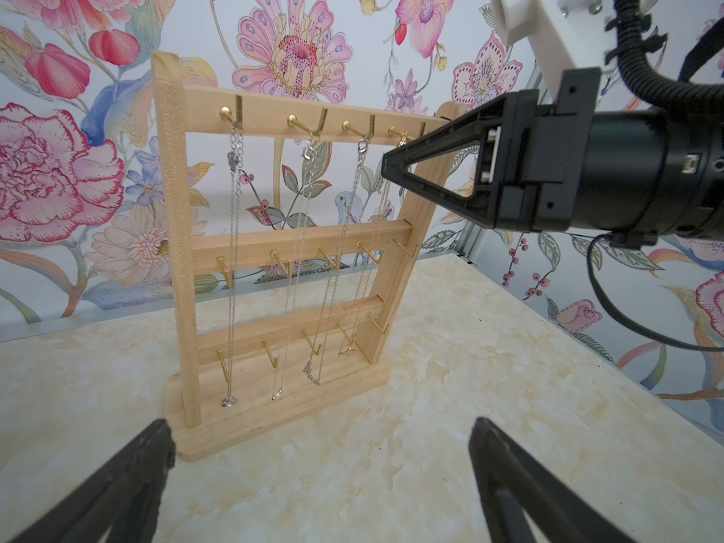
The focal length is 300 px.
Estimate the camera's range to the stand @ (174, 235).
around 183 millimeters

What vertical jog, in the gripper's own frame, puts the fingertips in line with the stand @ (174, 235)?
20 millimeters up

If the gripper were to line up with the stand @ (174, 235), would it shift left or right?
left

